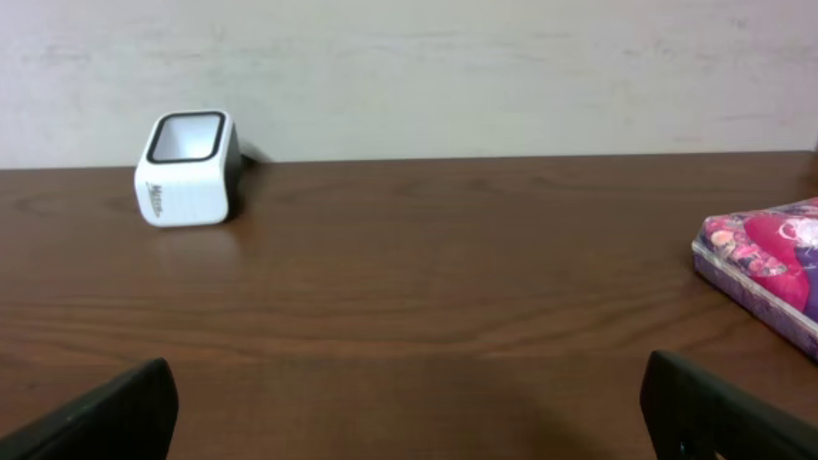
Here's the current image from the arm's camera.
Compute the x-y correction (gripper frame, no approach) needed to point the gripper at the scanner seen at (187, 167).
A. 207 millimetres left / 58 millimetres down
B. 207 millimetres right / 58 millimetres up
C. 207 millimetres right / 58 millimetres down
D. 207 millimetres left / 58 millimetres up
A. 207 millimetres left / 58 millimetres down
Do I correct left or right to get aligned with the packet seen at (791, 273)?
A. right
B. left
A. right
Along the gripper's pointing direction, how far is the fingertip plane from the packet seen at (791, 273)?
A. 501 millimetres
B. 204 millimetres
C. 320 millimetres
B. 204 millimetres
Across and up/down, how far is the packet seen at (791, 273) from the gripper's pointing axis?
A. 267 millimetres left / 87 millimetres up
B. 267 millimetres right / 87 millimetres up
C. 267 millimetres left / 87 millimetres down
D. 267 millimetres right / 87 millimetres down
D. 267 millimetres right / 87 millimetres down
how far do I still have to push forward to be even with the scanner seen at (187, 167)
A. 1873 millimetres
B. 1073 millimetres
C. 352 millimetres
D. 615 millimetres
C. 352 millimetres
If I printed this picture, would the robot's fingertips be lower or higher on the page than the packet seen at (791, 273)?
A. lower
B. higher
A. lower
